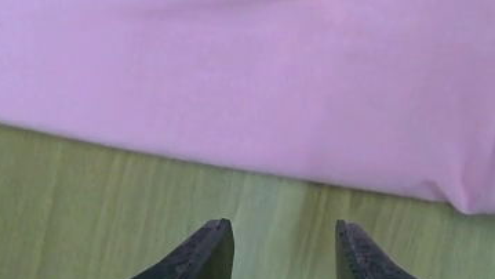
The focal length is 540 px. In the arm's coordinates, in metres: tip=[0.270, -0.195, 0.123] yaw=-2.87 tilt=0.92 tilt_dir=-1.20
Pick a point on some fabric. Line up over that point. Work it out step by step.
Fabric: pixel (344, 8)
Spot straight below the gripper: (320, 212)
Offset right in the image ≈ 0.011 m
Offset up in the image ≈ 0.097 m
Image right, in the arm's axes = (cos(yaw), sin(yaw)) = (cos(-2.87), sin(-2.87)) = (-0.963, -0.268)
Image up, in the arm's axes = (-sin(yaw), cos(yaw)) = (0.268, -0.963)
Move = offset right × image right + offset up × image up = 0.011 × (-0.963, -0.268) + 0.097 × (0.268, -0.963) = (0.015, -0.096) m
New position = tip + move = (0.270, -0.195) + (0.015, -0.096) = (0.285, -0.291) m
Distance to move = √(0.015² + (-0.096)²) = 0.097 m
Lined up before the move (within 0.02 m)? 0.097 ≥ 0.02, so no
